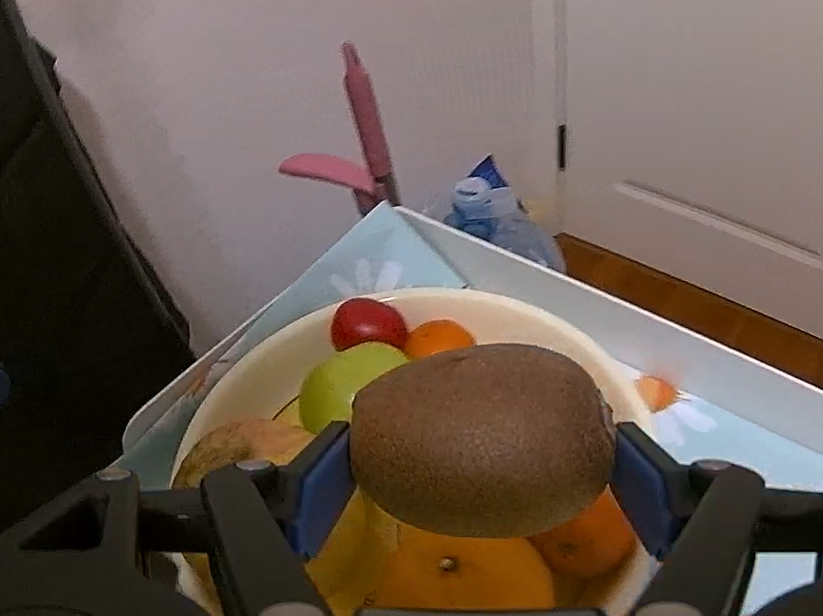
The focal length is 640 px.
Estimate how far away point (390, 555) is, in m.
0.22
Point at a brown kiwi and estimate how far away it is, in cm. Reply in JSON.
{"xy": [479, 438], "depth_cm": 12.2}
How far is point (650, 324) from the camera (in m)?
0.29
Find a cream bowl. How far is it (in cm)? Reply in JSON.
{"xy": [265, 361], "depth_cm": 29.6}
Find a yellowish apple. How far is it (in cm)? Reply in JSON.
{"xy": [354, 546], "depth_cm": 21.1}
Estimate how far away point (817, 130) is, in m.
1.01
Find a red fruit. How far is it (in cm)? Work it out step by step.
Location: (367, 323)
Opposite edges: (330, 324), (406, 323)
Span in pixels = sqrt((406 - 330)**2 + (324 - 323)**2) = 76 px
True span ~ 3.5 cm
Depth = focal length * true span / span in pixels = 640 * 3.5 / 76 = 29.5 cm
